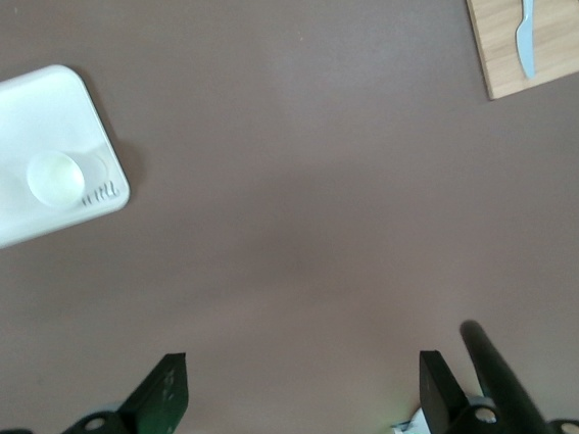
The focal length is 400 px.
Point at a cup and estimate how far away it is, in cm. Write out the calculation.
Location: (55, 176)
Endpoints: (56, 152), (56, 207)
Span in the image = 207 - 152 = 55 px
Actual span ≈ 7.6 cm
Distance = focal length · actual span / span in the image = 400 · 7.6 / 55 = 55.3 cm
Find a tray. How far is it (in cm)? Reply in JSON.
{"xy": [41, 100], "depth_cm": 58.0}
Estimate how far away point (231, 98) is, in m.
0.587
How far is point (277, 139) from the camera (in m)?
0.603
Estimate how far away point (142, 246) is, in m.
0.643
